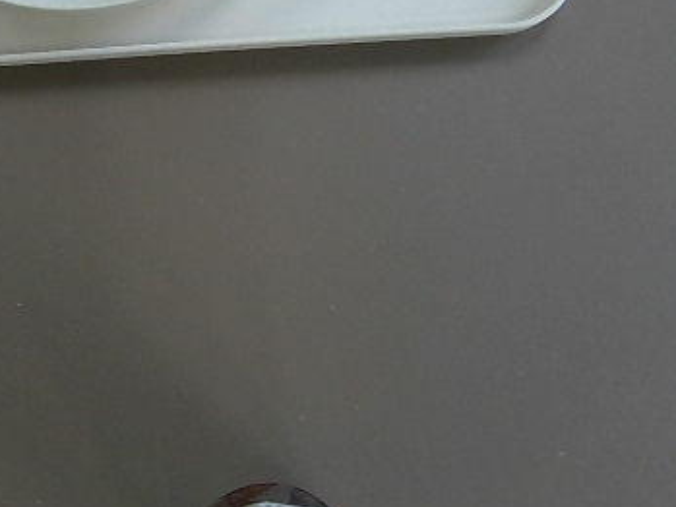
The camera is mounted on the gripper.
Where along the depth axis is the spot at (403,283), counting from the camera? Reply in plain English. It's about 377 millimeters away.
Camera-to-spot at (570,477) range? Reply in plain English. It's 370 millimeters away.
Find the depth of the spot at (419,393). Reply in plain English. Approximately 369 millimeters.
